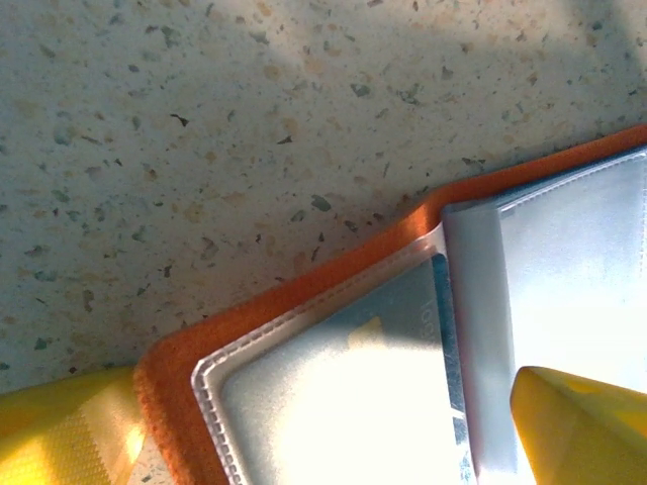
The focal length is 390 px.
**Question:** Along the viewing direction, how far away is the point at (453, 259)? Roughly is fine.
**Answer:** 9 centimetres

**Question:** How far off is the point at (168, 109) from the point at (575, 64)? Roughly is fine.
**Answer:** 10 centimetres

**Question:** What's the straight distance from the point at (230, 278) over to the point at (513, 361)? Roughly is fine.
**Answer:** 8 centimetres

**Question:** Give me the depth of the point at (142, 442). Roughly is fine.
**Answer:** 9 centimetres

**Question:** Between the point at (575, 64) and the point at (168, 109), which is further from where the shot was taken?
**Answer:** the point at (575, 64)

